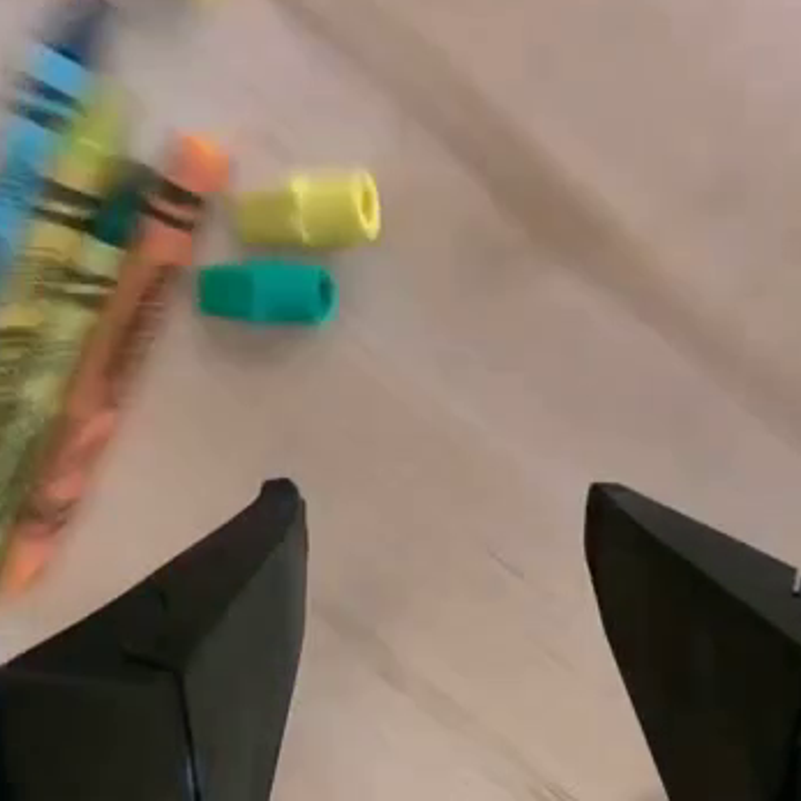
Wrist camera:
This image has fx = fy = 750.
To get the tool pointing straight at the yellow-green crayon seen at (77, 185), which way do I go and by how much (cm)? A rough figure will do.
6 left, then 4 up
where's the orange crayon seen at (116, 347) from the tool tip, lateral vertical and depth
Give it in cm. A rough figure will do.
6 left, then 2 up, then 3 forward
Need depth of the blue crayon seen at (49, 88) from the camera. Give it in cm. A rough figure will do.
13
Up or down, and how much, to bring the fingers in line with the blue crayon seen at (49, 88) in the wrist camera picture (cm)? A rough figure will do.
6 up
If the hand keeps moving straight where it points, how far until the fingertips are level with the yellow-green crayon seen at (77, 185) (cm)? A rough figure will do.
4
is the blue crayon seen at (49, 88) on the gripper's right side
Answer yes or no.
No.
